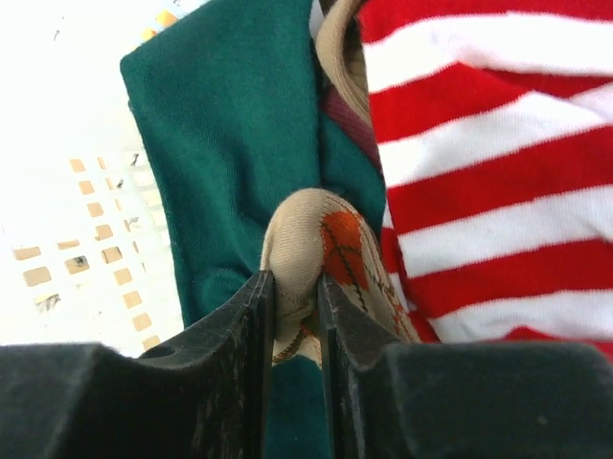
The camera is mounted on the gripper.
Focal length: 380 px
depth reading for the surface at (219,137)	14.7 centimetres
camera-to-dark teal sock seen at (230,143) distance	14.7 centimetres
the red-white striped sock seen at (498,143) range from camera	10.2 centimetres
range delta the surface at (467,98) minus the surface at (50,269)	-3.6 centimetres
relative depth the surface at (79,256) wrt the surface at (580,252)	4.5 centimetres
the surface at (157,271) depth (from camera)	16.3 centimetres
